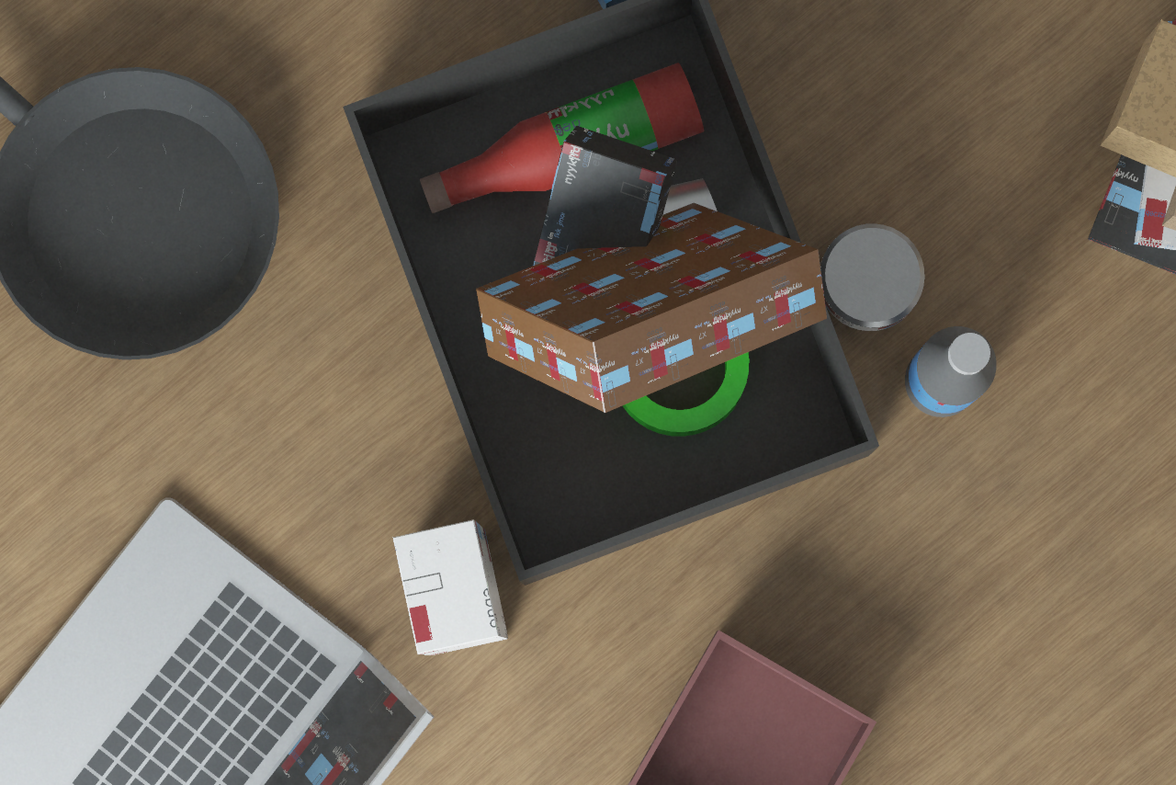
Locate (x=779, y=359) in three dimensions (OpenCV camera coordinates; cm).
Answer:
(15.7, -2.7, 262.1)

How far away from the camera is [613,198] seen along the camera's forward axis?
97.78 inches

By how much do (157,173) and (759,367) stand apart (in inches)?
20.54

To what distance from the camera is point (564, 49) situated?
2593mm

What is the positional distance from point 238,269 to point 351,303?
0.319 feet

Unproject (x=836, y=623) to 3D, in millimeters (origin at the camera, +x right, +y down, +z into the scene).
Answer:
(202, 188, 2604)

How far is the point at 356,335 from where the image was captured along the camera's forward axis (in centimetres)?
263.1

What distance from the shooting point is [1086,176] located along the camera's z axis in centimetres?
263.3

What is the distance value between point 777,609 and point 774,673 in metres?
0.052

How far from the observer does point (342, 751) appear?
2496 millimetres

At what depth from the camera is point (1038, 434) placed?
261.5 cm

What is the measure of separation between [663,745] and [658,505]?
0.642ft

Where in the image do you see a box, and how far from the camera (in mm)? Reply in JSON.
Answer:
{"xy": [450, 587], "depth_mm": 2438}

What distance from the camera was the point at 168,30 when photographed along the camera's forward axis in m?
2.656

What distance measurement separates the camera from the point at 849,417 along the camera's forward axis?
2582 mm
